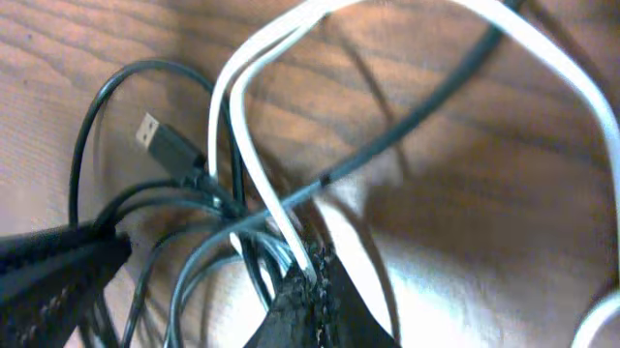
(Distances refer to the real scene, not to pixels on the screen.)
The distance separating pixel column 456, row 150 and pixel column 169, row 78 is roughly 5.3 inches.
The distance separating pixel column 326, row 45 and pixel column 476, row 89 is roughly 2.2 inches.
The distance separating pixel column 164, row 308 and pixel column 318, row 34 is roughly 6.1 inches.
The camera is separated from pixel column 70, row 319 by 5.3 inches.
Pixel column 318, row 34 is at a depth of 4.8 inches.
The camera is separated from pixel column 326, row 45 by 4.8 inches.
Out of pixel column 476, row 89 and pixel column 169, row 78, closest to the camera is pixel column 476, row 89.
